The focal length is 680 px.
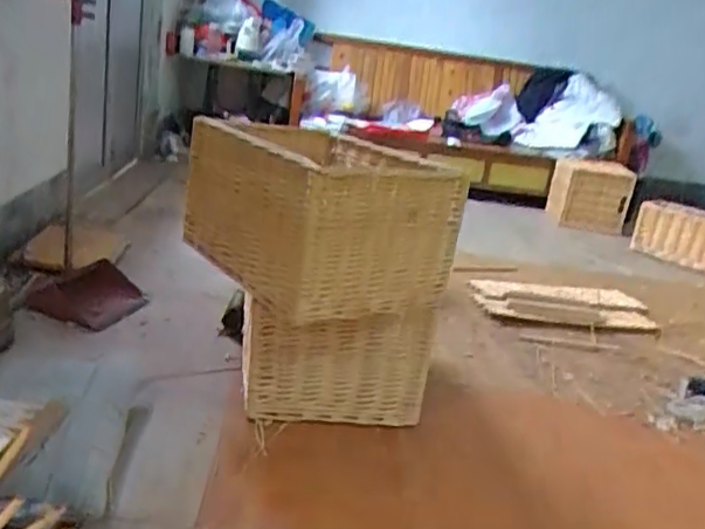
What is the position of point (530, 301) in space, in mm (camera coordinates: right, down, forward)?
(548, 114, 2131)

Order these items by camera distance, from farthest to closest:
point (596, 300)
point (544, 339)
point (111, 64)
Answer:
point (596, 300), point (544, 339), point (111, 64)

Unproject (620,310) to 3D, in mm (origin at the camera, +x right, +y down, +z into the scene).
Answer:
(869, 150, 2255)

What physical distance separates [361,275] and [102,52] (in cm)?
104.2

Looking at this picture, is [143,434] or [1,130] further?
[1,130]

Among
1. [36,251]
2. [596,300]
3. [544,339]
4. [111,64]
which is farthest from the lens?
[596,300]

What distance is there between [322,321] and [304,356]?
120 mm

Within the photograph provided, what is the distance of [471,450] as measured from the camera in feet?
4.687

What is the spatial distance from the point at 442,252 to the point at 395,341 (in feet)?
0.666

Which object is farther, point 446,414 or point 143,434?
point 446,414

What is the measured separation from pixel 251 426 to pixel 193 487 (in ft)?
0.730

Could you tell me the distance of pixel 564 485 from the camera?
4.559 feet

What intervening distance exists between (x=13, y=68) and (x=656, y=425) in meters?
1.585

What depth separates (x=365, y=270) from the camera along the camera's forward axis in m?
1.216

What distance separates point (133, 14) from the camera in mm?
1740

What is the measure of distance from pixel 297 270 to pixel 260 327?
0.171 metres

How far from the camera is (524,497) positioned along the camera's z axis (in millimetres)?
1381

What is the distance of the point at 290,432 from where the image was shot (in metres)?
1.395

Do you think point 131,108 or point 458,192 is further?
point 131,108

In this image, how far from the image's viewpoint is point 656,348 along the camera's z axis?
2014mm

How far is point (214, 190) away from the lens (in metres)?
1.177

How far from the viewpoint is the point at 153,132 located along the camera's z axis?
8.550ft

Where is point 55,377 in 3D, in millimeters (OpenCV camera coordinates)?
(-545, 207, 1229)
